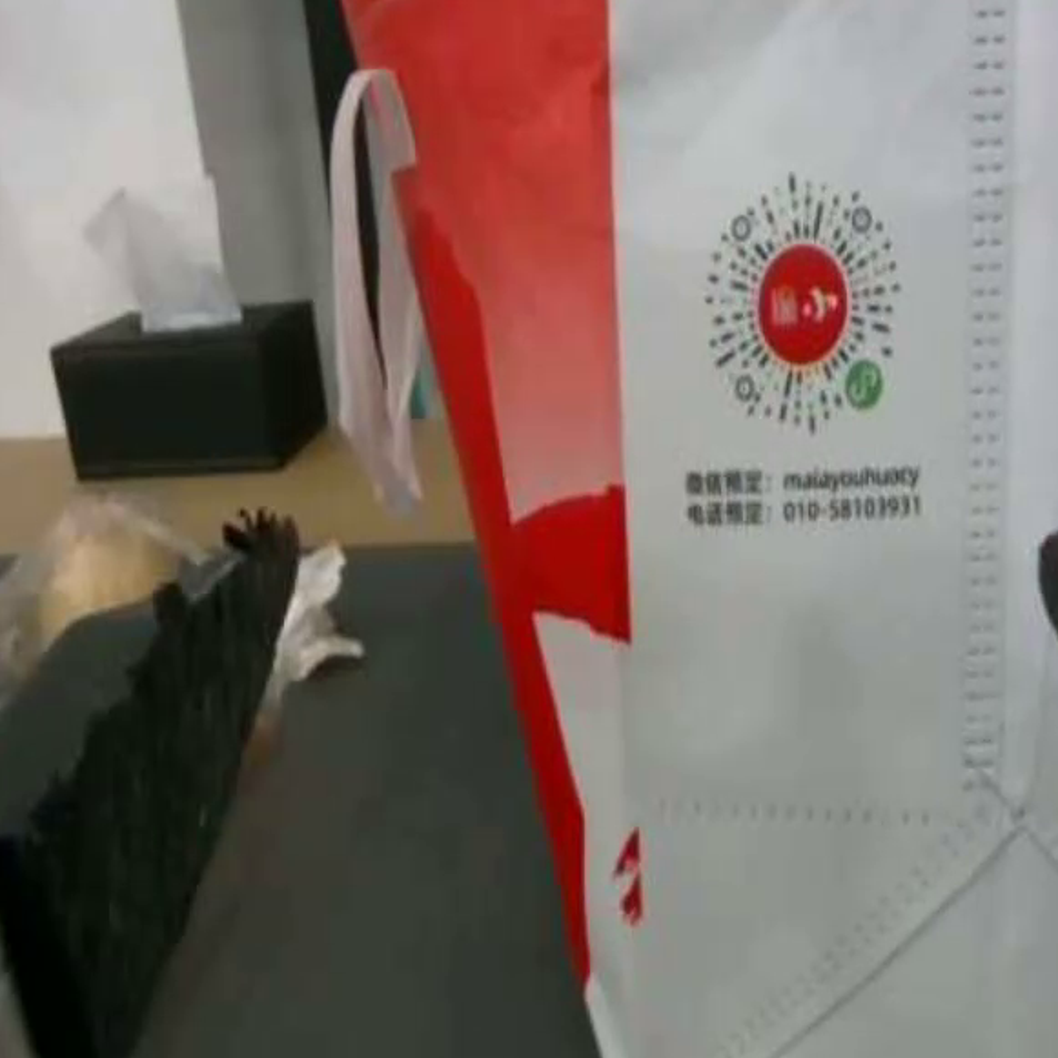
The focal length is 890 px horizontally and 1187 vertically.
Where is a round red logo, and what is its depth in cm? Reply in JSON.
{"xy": [805, 297], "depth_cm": 21.4}
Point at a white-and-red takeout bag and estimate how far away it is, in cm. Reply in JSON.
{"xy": [854, 243], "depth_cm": 21.0}
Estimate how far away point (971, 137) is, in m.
0.202
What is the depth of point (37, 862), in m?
0.073
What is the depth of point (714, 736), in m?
0.236
